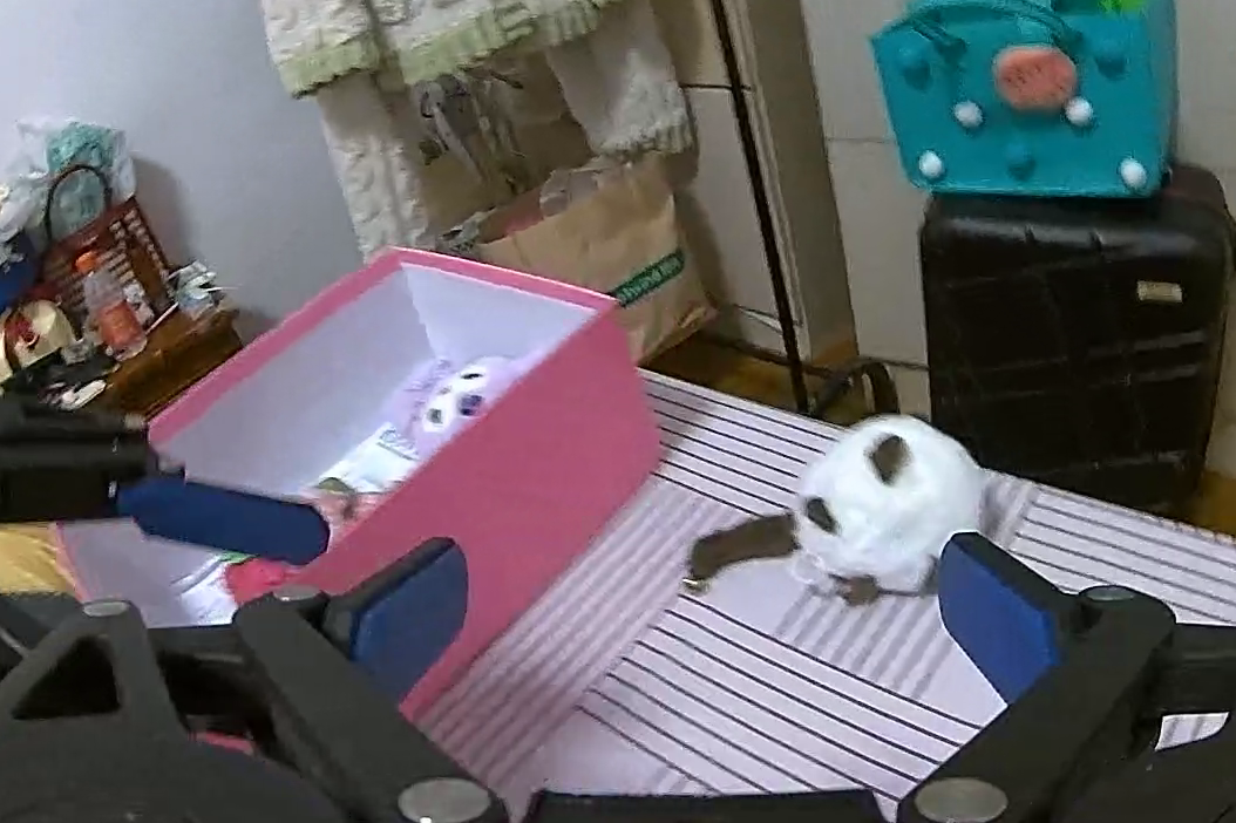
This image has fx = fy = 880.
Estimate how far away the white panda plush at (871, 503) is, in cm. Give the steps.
Real span ≈ 8.2 cm
Edge pixels: (796, 502), (983, 506)
Span in the image = √((983 - 796)² + (506 - 502)²) = 187 px
Distance = focal length · real span / span in the image = 880 · 8.2 / 187 = 38.6 cm
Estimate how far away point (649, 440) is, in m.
0.479
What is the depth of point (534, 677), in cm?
38.9
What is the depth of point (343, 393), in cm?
54.2
